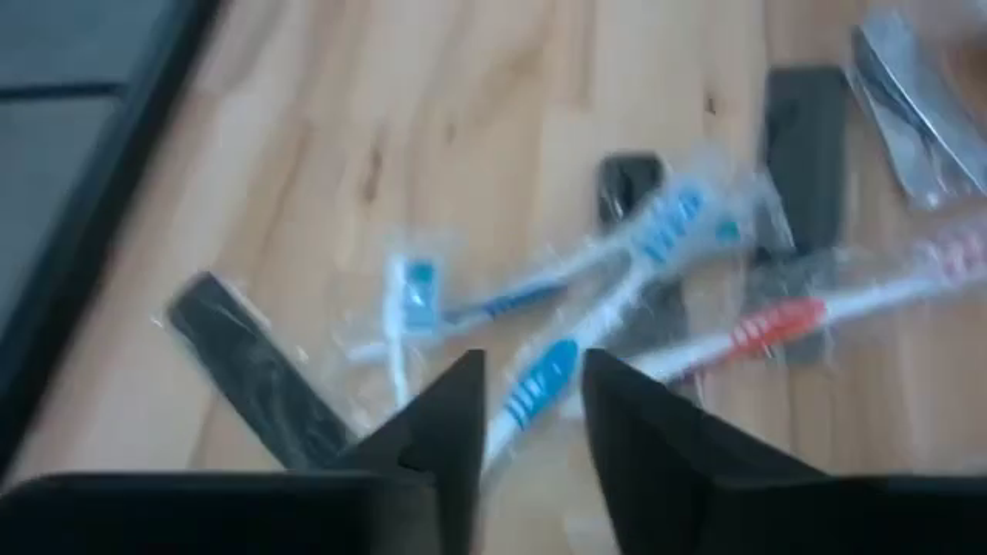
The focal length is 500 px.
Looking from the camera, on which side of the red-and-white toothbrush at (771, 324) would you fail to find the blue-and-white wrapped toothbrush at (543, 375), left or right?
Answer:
right
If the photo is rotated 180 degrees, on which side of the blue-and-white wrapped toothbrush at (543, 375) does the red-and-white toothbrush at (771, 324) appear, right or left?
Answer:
left
